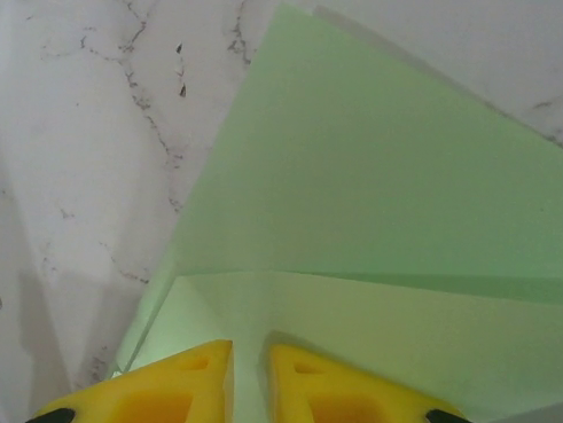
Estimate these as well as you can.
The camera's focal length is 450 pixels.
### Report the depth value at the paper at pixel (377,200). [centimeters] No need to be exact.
Somewhere near 8 centimeters.

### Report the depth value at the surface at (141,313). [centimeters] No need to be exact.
Somewhere near 12 centimeters.

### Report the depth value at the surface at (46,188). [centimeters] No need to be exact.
Somewhere near 14 centimeters.

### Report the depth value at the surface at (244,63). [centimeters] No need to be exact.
Somewhere near 10 centimeters.

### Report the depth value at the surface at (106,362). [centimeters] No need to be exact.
Somewhere near 13 centimeters.

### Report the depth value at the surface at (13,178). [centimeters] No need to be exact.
Somewhere near 15 centimeters.

